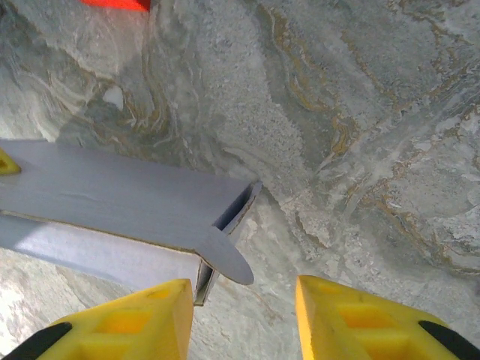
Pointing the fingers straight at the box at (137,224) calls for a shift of 4.4 centimetres to the left and 0.4 centimetres up.
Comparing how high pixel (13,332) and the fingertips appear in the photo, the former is lower.
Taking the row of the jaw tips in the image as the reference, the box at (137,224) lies above it.
